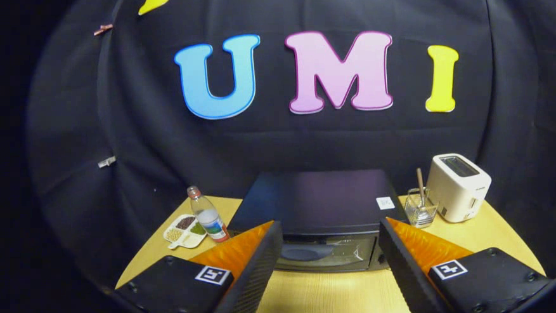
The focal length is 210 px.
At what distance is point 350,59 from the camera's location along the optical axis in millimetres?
615

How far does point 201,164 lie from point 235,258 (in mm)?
835

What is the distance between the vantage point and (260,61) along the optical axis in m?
0.674

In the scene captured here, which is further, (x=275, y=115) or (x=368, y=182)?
(x=275, y=115)

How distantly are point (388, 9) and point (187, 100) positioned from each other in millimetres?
893

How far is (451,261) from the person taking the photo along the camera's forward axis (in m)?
0.056

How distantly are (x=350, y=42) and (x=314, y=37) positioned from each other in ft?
0.432

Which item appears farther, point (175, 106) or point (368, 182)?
point (175, 106)

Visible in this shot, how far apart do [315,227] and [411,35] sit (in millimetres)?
806

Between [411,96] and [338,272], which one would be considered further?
[411,96]

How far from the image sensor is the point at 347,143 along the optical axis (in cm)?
73.9

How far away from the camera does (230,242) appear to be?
0.120 metres

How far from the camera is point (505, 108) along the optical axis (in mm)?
465

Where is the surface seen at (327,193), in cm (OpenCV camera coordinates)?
(9.4, 8.6, 39.5)

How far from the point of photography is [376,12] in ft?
1.717

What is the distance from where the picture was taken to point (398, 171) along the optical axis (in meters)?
0.748

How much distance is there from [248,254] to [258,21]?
0.808 metres

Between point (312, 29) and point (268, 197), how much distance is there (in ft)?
2.106

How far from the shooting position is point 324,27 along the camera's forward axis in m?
0.589

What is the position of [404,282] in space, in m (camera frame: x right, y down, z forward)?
(0.058, 0.078, 0.074)

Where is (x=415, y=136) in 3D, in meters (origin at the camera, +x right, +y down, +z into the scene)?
(0.532, -0.082, 0.681)
